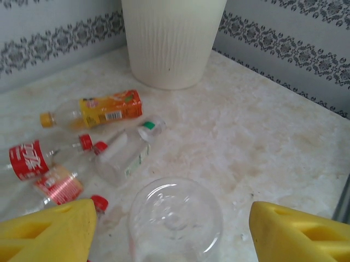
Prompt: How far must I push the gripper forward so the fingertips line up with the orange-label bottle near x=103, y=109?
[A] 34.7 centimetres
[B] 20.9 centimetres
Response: A

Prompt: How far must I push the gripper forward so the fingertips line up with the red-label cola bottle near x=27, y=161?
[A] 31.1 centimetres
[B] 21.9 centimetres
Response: B

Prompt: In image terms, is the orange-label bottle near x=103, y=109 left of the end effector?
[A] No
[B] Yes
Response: B

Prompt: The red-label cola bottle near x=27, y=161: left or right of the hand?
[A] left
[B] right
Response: A

